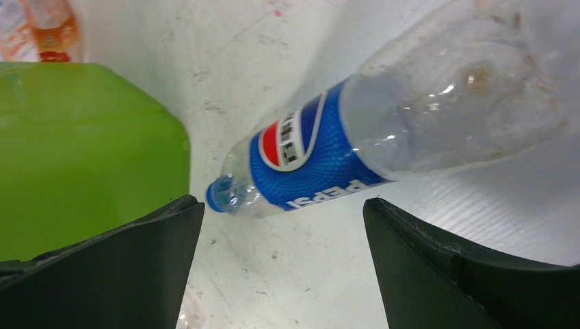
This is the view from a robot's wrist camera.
With the origin at the bottle at pixel (448, 104) and x increasing to the left in the image, is the blue cap at pixel (210, 195)'s x coordinate negative or positive? -> Positive.
Suppose this photo were printed on window glass so it reads correctly from indoors. Seen from indoors, is the bottle at pixel (448, 104) to the right or left of the blue cap at pixel (210, 195)? -> Right.
If the photo is cropped starting at the upper edge, would the bottle at pixel (448, 104) be removed before the blue cap at pixel (210, 195)? -> Yes.
